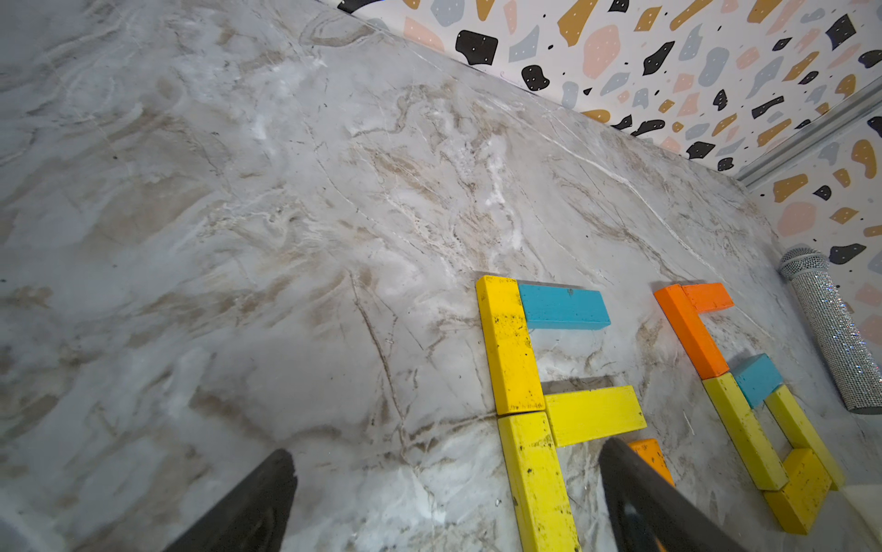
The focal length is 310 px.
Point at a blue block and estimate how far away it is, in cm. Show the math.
Location: (556, 307)
Edge pixels: (564, 288), (564, 328)
Size in the image = 328 - 288 = 40 px
Actual size: about 3.1 cm
Depth = focal length * actual size / size in the image = 310 * 3.1 / 40 = 24.0 cm
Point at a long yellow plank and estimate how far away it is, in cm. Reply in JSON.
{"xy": [546, 526], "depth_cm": 16.9}
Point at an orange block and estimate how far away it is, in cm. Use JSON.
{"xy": [681, 313], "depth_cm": 31.2}
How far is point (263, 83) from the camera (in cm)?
24.0
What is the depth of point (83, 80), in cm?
18.6
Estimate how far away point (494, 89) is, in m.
0.382
